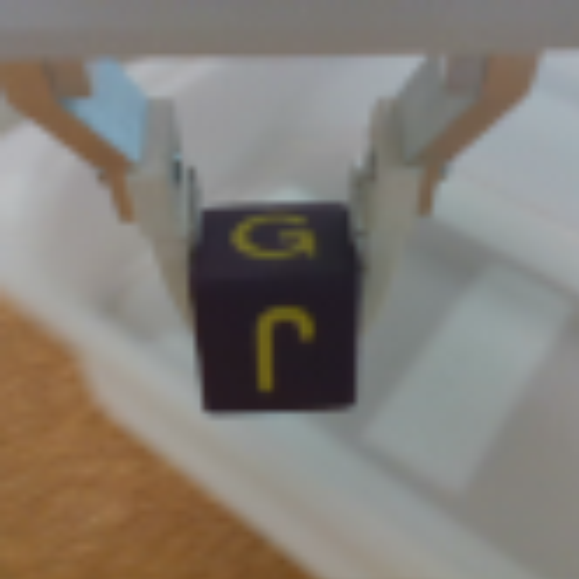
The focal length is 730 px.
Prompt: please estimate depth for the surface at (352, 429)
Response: 34 cm

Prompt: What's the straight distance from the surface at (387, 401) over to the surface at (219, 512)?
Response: 9 cm

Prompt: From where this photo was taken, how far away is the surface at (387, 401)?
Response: 35 cm

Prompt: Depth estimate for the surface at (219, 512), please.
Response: 32 cm

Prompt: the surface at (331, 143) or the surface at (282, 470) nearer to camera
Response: the surface at (282, 470)

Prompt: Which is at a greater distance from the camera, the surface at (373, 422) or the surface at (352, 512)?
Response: the surface at (373, 422)

